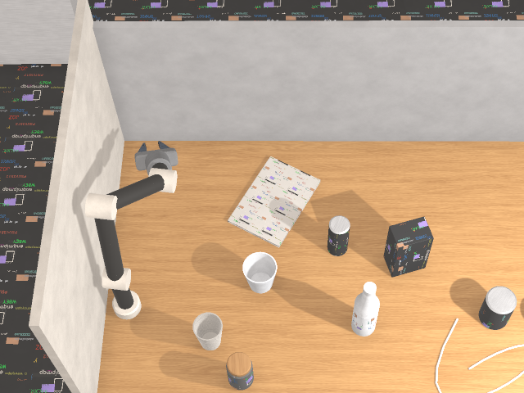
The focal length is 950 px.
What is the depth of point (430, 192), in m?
2.562
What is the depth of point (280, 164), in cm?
260.8
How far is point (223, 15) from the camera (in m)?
3.884
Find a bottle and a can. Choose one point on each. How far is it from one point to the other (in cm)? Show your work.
Bottle: at (365, 310), depth ≈ 223.5 cm
Can: at (338, 235), depth ≈ 236.7 cm
Offset across the image ≈ 18.0 cm
Depth offset = 236.7 − 223.5 = 13.2 cm
Straight-line distance = √(offset across the image² + depth offset²) = √(18.0² + 13.2²) = 22.3 cm
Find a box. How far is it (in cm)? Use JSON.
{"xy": [408, 246], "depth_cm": 230.3}
